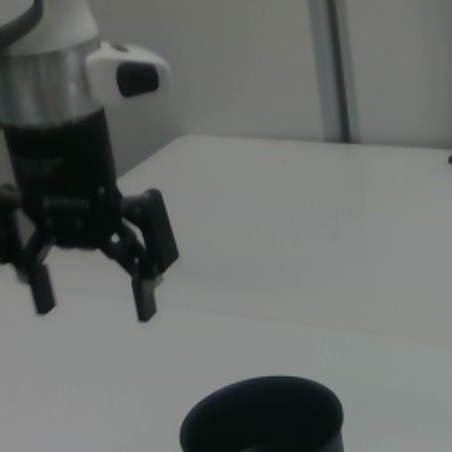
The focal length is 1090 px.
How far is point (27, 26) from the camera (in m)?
0.711
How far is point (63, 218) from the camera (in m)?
0.837
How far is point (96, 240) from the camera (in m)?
0.831
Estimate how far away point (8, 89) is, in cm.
75.6
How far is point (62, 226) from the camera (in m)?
0.840
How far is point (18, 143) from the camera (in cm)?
78.5
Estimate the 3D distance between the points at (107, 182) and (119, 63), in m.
0.087
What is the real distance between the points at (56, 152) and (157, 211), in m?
0.087
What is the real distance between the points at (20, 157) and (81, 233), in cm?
7.2
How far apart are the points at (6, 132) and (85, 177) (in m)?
0.067
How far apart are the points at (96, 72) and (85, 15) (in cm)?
3.9
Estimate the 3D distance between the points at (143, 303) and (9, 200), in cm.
13.0
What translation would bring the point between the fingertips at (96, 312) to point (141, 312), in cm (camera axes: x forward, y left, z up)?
-2.7, -4.1, -0.2
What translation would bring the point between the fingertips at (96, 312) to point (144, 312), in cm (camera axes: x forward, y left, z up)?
-2.7, -4.4, -0.2
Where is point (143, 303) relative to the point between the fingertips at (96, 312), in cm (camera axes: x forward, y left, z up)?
-3.1, -4.3, 0.5
